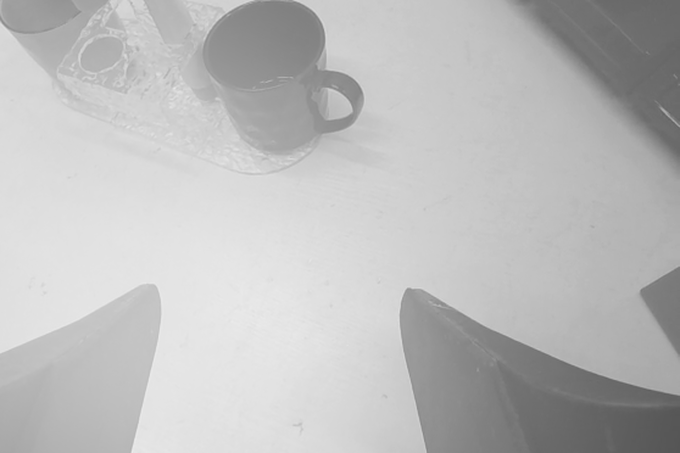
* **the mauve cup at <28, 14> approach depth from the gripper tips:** 0.345 m
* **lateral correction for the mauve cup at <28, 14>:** left
